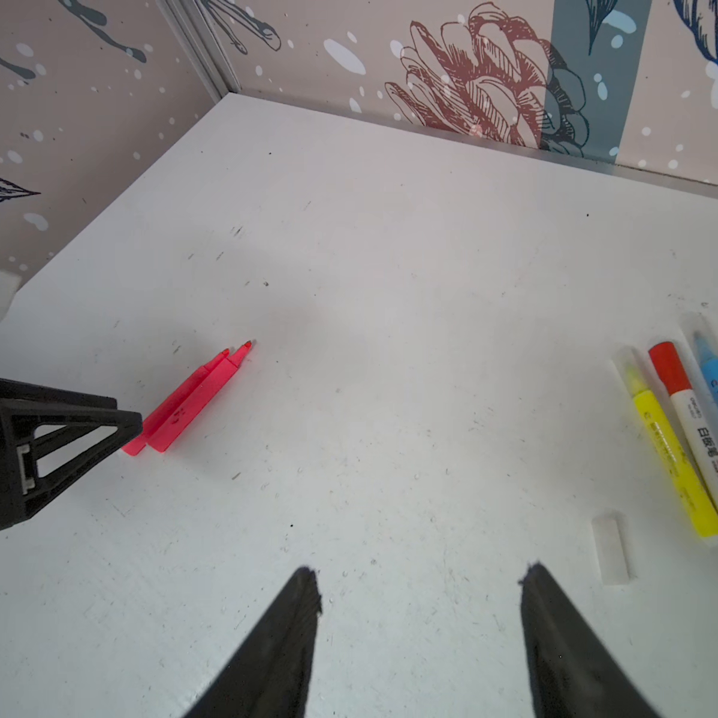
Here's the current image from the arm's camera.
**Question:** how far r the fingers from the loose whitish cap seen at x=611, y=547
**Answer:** The loose whitish cap seen at x=611, y=547 lies roughly 21.8 centimetres from the fingertips.

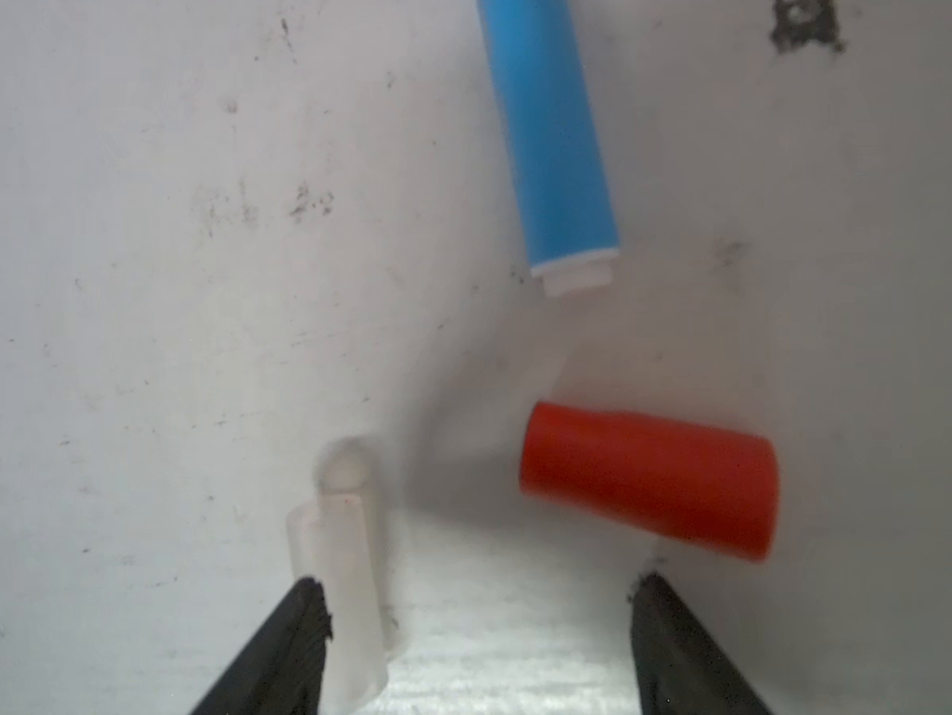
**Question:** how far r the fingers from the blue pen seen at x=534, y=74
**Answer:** The blue pen seen at x=534, y=74 lies roughly 8.5 centimetres from the fingertips.

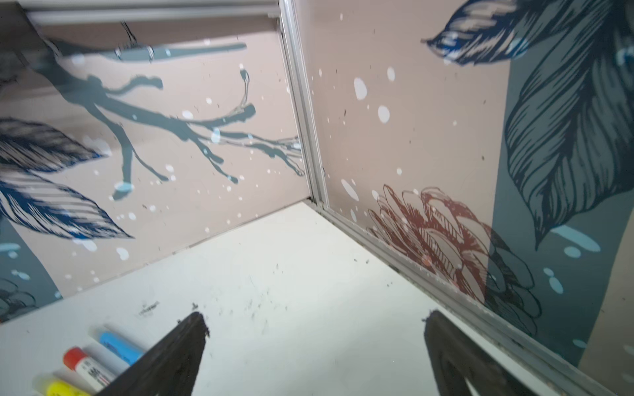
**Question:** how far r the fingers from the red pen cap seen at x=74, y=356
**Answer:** The red pen cap seen at x=74, y=356 lies roughly 36.7 centimetres from the fingertips.

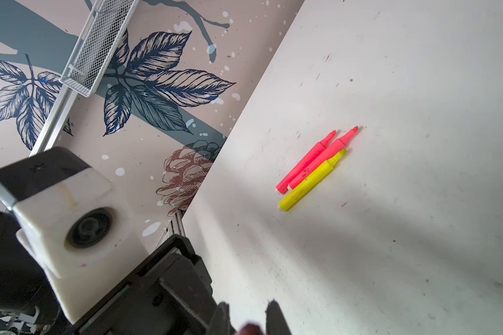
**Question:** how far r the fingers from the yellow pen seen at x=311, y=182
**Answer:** The yellow pen seen at x=311, y=182 lies roughly 24.2 centimetres from the fingertips.

